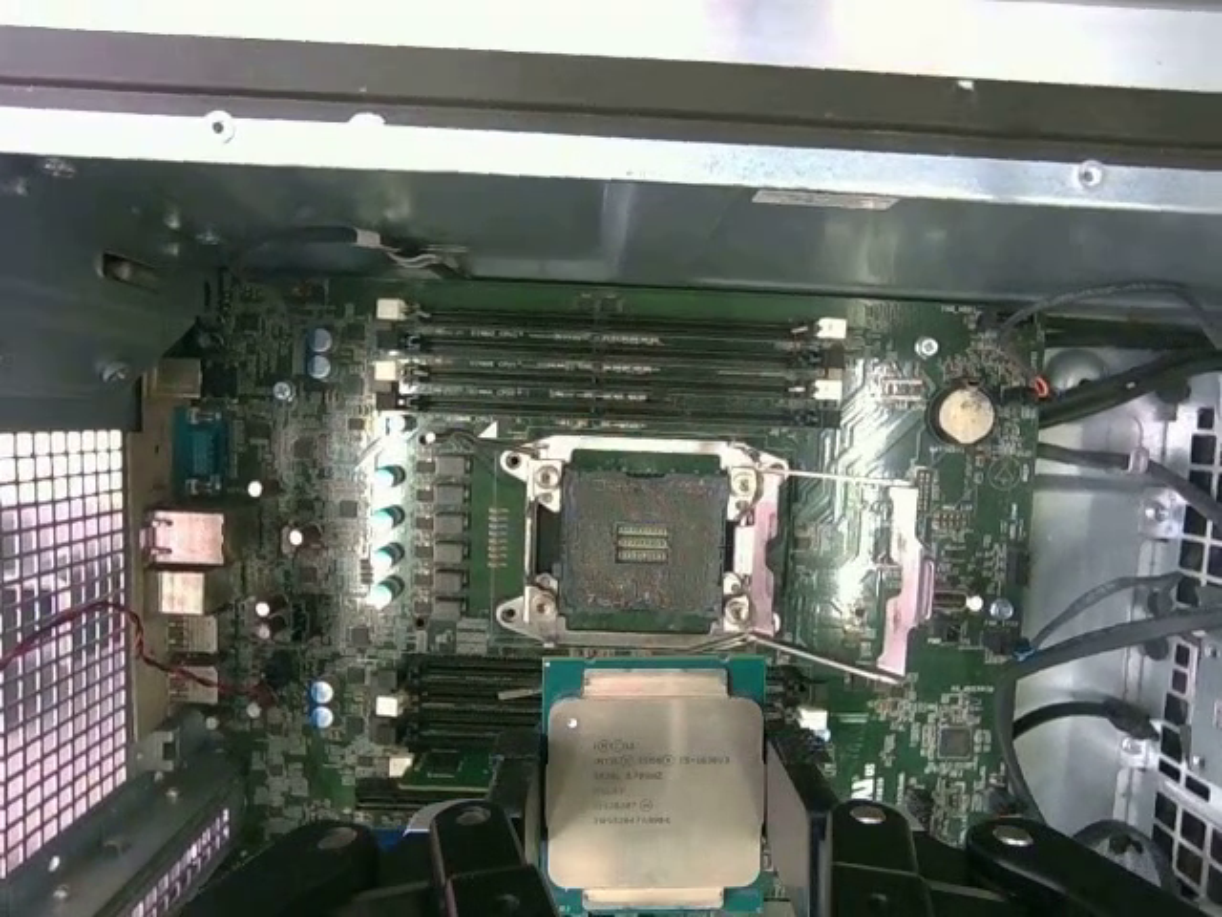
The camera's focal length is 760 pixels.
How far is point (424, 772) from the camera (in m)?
0.27
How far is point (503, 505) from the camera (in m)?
0.27
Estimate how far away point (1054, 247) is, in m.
0.19
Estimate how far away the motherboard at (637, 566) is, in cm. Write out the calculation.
Physical span ≈ 28.5 cm
Endpoints: (219, 559), (1027, 573)
Apparent span = √((1027 - 219)² + (573 - 559)²) = 808 px
Distance = focal length × physical span / apparent span = 760 × 28.5 / 808 = 26.8 cm
